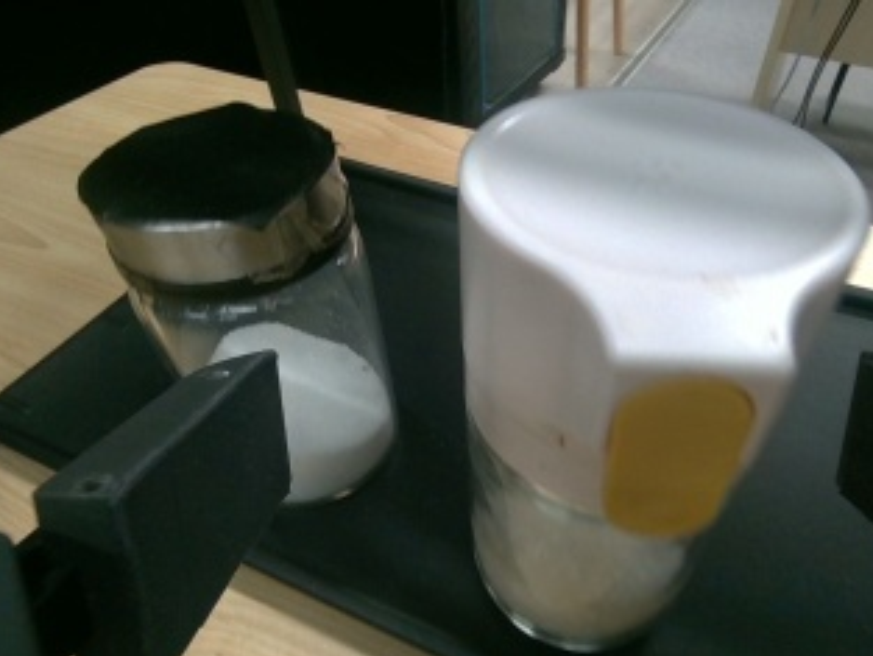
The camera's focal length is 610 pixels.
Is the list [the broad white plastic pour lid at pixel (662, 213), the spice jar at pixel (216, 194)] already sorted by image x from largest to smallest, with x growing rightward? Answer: yes
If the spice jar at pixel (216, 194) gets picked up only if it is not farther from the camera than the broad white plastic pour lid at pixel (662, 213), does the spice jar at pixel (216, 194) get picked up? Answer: no
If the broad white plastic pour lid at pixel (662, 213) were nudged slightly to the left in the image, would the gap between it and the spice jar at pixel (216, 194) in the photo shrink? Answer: yes
